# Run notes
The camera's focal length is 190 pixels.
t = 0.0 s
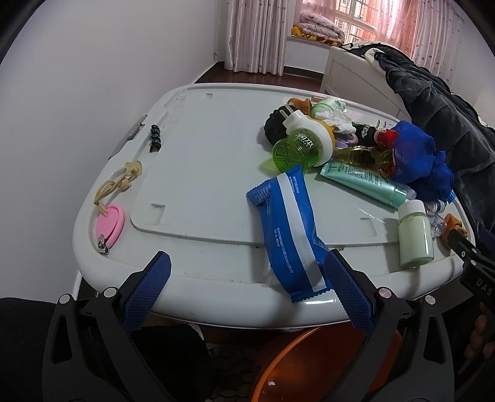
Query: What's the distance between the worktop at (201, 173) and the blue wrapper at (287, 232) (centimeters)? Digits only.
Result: 12.4
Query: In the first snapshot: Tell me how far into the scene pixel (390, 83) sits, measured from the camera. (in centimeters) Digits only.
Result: 42.6
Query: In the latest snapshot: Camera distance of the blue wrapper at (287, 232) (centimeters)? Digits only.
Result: 13.3
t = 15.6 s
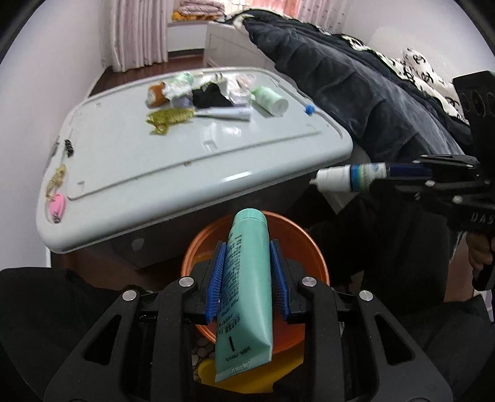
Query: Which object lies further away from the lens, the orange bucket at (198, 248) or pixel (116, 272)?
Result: pixel (116, 272)
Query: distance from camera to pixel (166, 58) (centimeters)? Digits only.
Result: 139.1
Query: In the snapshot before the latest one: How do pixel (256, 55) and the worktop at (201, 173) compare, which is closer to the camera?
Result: worktop at (201, 173)
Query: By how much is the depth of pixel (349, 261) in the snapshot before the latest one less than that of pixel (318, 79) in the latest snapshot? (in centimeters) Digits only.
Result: 28.2
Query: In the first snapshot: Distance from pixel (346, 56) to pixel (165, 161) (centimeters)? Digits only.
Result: 118.6
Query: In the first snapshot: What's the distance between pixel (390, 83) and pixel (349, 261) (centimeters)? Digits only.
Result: 67.6
